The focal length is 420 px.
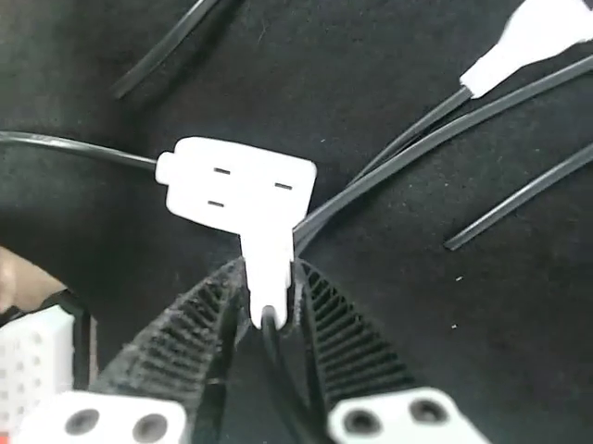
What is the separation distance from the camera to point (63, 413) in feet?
0.244

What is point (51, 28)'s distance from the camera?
0.155 m

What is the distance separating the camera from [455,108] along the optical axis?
14.7cm

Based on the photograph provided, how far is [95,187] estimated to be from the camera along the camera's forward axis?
0.169m

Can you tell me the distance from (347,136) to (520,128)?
59mm

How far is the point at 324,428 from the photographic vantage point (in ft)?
0.254

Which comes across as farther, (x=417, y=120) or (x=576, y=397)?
(x=576, y=397)

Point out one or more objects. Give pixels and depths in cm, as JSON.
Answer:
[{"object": "white outlet socket", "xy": [236, 185], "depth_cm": 13.8}, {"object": "white two-prong plug", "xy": [269, 254], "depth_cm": 12.9}]

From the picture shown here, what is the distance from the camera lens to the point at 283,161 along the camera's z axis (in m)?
0.138

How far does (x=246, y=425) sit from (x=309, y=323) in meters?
0.112

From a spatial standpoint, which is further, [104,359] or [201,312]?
[104,359]

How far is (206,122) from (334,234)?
65 mm

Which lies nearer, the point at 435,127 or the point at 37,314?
the point at 435,127

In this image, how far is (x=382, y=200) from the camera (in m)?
0.158

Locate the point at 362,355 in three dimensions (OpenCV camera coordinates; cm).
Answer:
(1.6, 3.0, 9.2)

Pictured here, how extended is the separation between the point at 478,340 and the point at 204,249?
116 millimetres

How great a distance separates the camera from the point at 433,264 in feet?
0.532

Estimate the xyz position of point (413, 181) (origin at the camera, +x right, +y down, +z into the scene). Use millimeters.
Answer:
(45, -13, 155)
